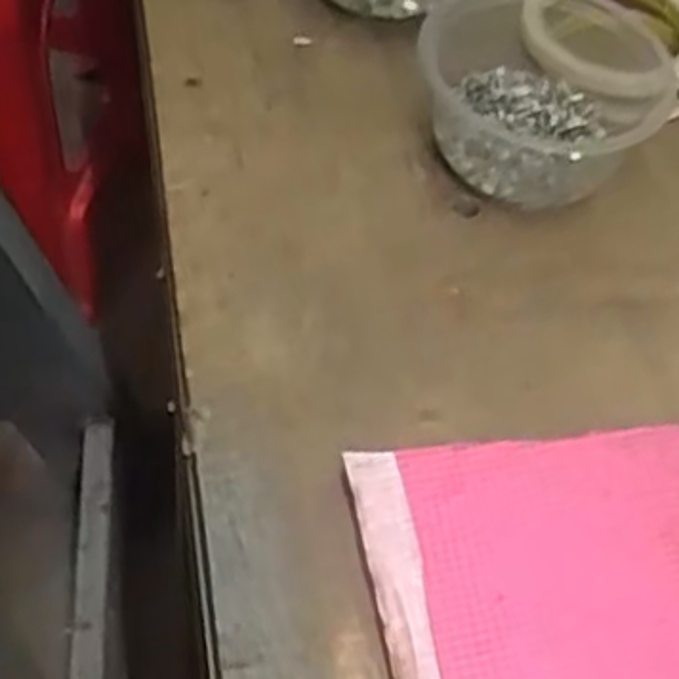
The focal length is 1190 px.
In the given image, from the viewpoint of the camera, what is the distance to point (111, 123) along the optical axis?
1.431 metres

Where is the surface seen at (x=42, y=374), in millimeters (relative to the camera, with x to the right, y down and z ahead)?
(-255, 30, 1036)

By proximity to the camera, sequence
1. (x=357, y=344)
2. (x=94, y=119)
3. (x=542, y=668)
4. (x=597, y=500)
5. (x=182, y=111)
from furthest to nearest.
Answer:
(x=94, y=119), (x=182, y=111), (x=357, y=344), (x=597, y=500), (x=542, y=668)

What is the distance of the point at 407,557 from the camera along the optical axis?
0.436 m

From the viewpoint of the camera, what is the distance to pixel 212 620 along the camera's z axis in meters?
0.424

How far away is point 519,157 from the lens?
55.2 centimetres

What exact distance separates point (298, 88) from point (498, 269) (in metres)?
0.141

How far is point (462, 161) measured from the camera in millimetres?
549

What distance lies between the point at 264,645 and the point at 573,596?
0.373ft

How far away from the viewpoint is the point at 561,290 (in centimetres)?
53.3

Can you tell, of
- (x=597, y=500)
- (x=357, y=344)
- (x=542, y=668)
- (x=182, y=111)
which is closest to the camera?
(x=542, y=668)

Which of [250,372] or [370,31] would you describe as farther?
[370,31]

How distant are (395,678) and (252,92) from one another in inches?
11.94

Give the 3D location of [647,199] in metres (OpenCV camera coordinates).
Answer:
(0.148, -0.067, 0.567)

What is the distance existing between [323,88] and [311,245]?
97mm

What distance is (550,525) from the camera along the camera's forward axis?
45.0 cm

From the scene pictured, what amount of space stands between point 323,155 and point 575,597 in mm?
240

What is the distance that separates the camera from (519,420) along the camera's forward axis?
0.478 metres

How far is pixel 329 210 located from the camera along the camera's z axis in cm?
54.8

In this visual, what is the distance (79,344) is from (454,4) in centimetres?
53.8

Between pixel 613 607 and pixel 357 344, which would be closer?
pixel 613 607

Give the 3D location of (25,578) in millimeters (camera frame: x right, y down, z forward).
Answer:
(-326, 249, 1250)

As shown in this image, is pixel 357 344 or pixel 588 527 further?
pixel 357 344
